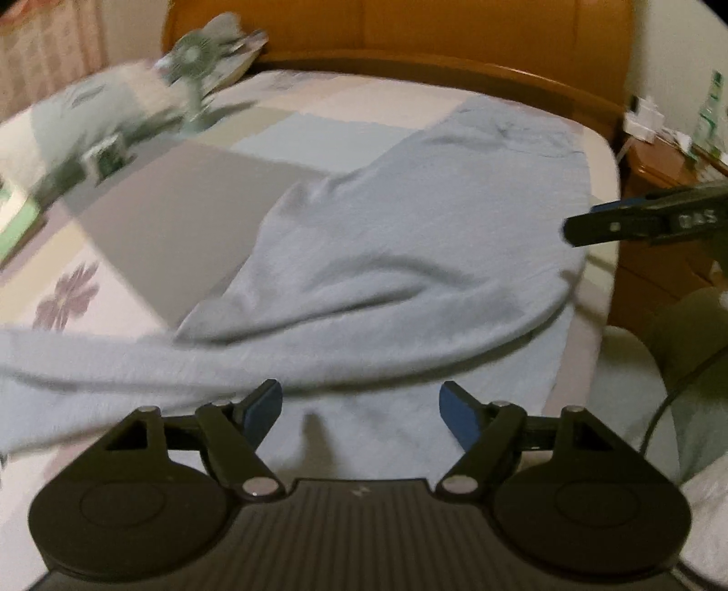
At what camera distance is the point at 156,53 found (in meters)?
1.261

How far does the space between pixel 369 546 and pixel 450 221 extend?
280mm

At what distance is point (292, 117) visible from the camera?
509 millimetres

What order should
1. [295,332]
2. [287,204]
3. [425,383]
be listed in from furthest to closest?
1. [287,204]
2. [295,332]
3. [425,383]

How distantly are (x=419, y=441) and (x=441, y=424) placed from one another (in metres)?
0.016

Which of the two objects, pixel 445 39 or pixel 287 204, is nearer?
pixel 287 204

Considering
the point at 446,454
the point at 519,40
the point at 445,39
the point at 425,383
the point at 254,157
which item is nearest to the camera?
the point at 446,454

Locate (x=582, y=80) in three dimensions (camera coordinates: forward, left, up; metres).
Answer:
(0.450, -0.442, 0.452)

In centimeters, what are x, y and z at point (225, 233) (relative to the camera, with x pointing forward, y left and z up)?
(30.0, 12.7, 7.0)

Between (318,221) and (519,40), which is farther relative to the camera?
(519,40)

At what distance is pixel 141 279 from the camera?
0.270 m

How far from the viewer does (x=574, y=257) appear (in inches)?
10.08

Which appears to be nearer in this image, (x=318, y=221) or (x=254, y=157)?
(x=318, y=221)

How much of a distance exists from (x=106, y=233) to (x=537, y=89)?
2.570 ft

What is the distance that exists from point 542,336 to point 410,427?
0.111m

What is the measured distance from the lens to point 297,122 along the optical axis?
490 mm

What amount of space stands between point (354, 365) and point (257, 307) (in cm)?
8.2

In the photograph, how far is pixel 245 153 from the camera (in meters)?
0.419

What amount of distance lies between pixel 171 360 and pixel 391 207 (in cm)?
22.2

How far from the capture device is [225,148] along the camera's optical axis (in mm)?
444

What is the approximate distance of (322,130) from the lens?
45.2 centimetres

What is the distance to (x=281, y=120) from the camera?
0.504 metres

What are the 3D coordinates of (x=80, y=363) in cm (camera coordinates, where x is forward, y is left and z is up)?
(19.7, 22.0, -4.4)
